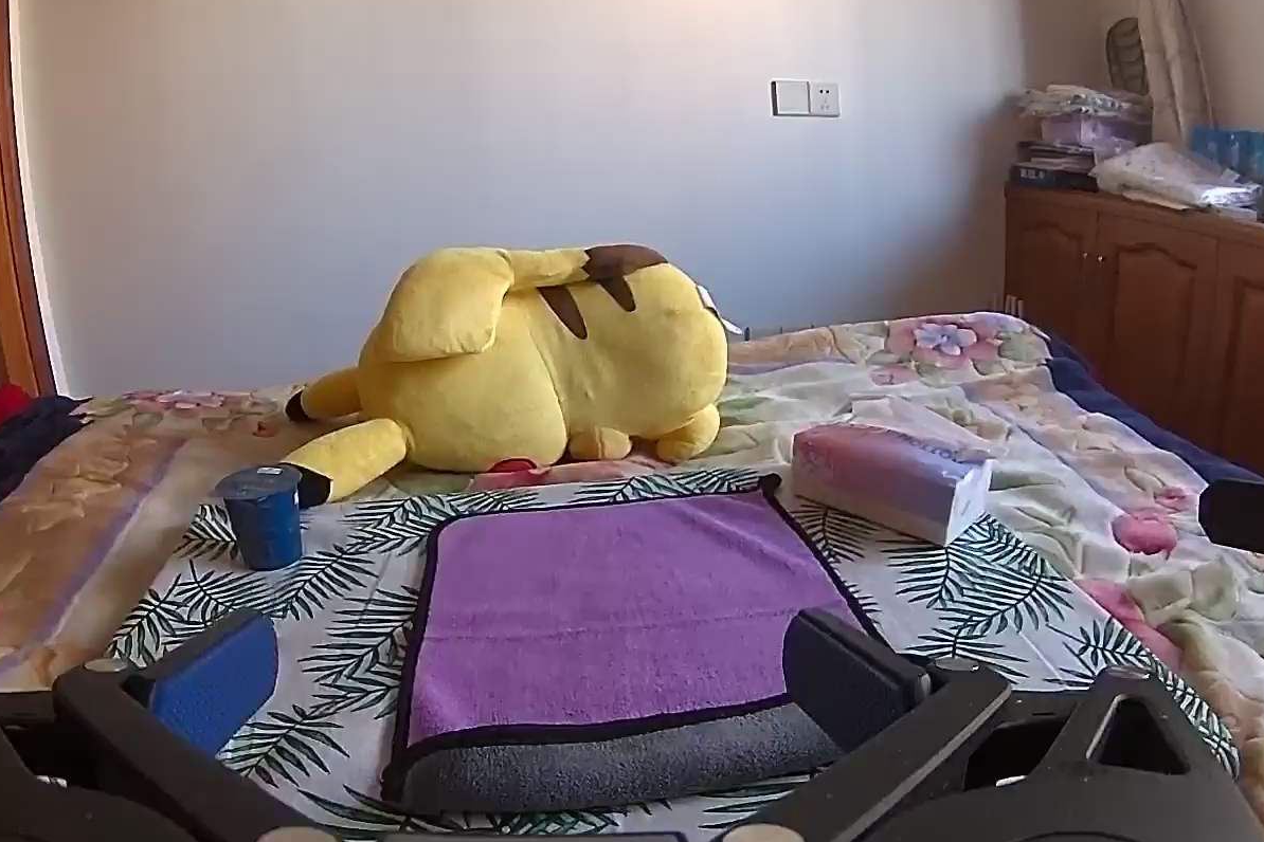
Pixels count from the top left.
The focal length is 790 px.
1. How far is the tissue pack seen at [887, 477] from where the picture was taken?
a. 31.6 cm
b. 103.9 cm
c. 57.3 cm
c
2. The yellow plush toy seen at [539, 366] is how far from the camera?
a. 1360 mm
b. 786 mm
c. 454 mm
b
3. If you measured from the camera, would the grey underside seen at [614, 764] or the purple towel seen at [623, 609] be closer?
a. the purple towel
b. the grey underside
b
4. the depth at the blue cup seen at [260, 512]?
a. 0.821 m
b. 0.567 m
b
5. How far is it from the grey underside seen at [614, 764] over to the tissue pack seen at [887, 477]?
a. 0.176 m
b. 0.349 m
b
